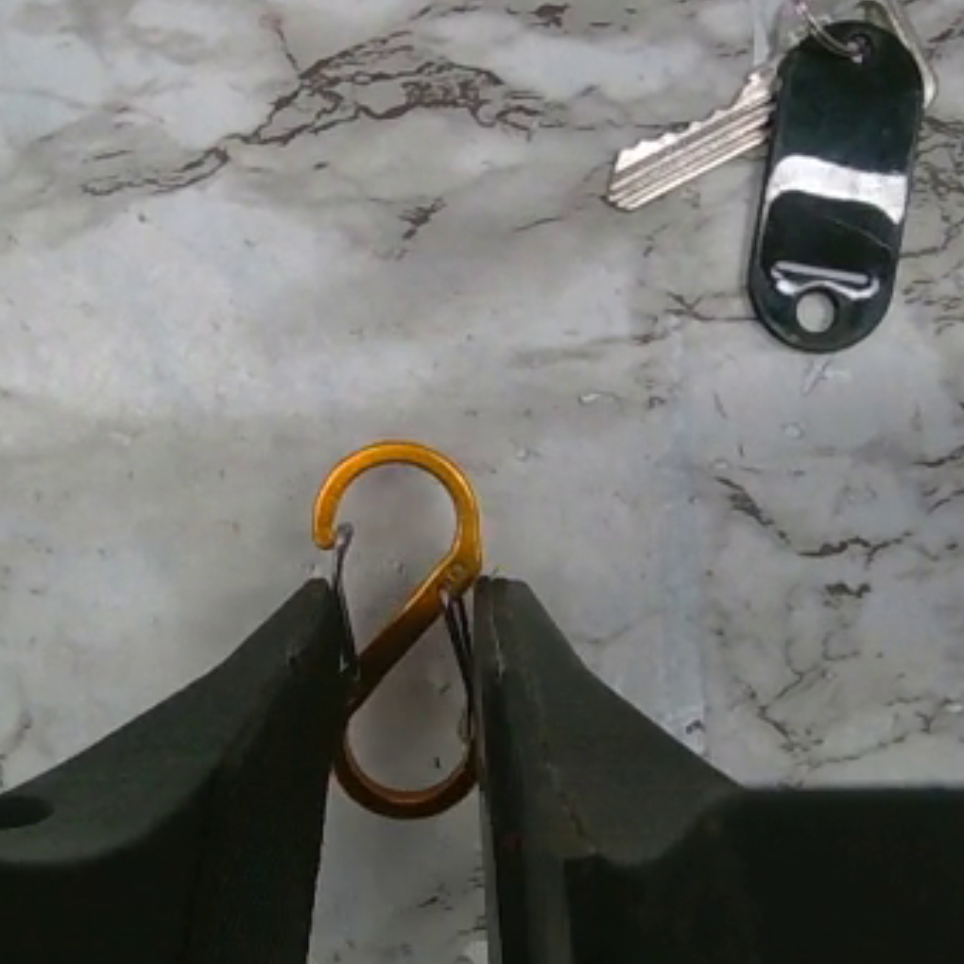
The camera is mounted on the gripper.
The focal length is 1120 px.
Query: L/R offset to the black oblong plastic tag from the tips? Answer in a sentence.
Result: Lining my fingers up with the black oblong plastic tag takes a sideways move of 6.6 cm to the right.
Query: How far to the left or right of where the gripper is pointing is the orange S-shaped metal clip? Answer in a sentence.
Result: To be in line with the orange S-shaped metal clip, the fingertips should slide 0.6 cm to the right.
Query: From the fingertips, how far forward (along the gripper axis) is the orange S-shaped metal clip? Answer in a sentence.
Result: The approach-axis offset between the TCP and the orange S-shaped metal clip is 2.0 cm.
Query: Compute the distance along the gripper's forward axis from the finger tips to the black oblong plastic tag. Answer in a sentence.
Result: Along the tool axis, the black oblong plastic tag sits beyond the tool tip by 6.4 cm.
